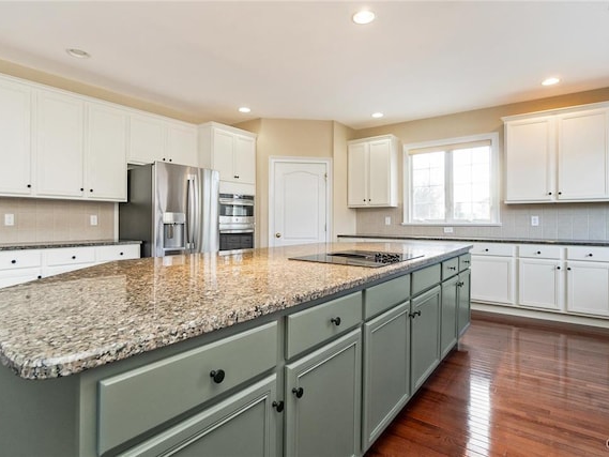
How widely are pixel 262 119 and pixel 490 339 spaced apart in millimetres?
3938

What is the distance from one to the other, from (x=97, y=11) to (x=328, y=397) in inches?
117

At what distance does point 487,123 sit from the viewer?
14.9 ft

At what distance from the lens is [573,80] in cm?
364

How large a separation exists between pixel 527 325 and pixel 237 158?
4032 millimetres

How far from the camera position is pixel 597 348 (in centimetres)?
304

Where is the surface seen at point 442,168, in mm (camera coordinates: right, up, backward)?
(1997, 869, -4946)

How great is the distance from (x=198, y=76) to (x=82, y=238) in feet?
7.03

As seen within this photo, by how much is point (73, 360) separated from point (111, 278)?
826mm

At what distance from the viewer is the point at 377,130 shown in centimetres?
542

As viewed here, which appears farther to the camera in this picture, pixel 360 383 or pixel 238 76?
pixel 238 76

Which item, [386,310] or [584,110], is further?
[584,110]

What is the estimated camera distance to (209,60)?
3.22m

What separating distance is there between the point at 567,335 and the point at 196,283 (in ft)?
12.5

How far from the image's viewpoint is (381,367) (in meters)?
1.60

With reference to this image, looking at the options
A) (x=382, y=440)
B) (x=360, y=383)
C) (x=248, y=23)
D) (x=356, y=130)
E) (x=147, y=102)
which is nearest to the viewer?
(x=360, y=383)

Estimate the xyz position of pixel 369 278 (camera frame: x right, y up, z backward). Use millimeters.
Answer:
(274, -210, -1431)

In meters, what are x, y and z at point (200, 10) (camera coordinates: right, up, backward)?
(-0.75, 1.58, -2.46)

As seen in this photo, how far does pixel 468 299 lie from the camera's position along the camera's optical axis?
310cm

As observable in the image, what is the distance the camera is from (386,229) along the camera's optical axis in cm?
535

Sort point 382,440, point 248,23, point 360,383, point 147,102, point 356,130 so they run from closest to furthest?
point 360,383
point 382,440
point 248,23
point 147,102
point 356,130

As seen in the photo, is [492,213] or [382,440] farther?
[492,213]

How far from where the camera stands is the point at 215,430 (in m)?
0.83
